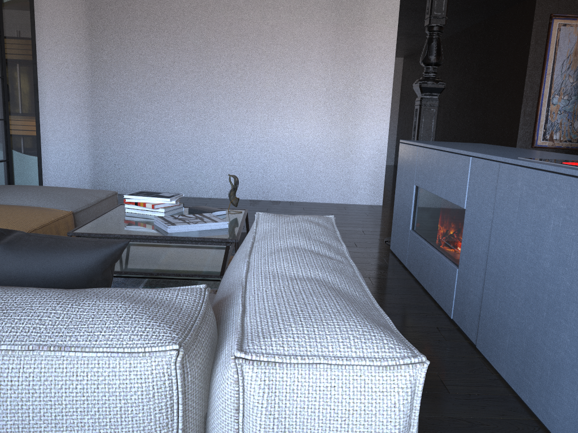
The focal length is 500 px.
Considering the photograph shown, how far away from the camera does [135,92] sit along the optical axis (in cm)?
559

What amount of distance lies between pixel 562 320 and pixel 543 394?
276mm

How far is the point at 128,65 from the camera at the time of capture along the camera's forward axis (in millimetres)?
5531

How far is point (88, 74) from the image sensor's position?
554cm

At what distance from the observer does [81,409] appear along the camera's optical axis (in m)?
0.66

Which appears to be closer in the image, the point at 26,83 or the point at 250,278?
the point at 250,278

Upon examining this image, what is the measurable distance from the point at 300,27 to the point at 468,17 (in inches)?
108

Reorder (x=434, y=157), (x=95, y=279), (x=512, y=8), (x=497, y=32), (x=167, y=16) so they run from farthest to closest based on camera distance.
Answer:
1. (x=497, y=32)
2. (x=512, y=8)
3. (x=167, y=16)
4. (x=434, y=157)
5. (x=95, y=279)

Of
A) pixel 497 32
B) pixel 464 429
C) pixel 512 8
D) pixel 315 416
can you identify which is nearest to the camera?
pixel 315 416

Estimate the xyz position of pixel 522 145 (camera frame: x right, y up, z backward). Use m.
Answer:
(2.71, 0.87, -5.82)

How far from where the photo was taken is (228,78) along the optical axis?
220 inches

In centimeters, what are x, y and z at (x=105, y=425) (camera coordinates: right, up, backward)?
(-24, -27, -67)

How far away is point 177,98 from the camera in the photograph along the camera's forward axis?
5617 millimetres

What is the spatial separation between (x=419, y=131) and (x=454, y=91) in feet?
15.1

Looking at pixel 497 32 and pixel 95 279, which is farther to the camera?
pixel 497 32

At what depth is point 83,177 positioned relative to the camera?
5767 mm

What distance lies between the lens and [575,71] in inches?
221

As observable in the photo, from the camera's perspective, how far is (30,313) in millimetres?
725

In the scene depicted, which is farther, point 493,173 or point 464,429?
point 493,173

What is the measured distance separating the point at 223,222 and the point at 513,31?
5.20m

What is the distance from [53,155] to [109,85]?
1030 mm

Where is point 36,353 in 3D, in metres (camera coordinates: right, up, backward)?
(-0.34, -0.18, -0.66)

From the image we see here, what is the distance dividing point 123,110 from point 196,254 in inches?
137
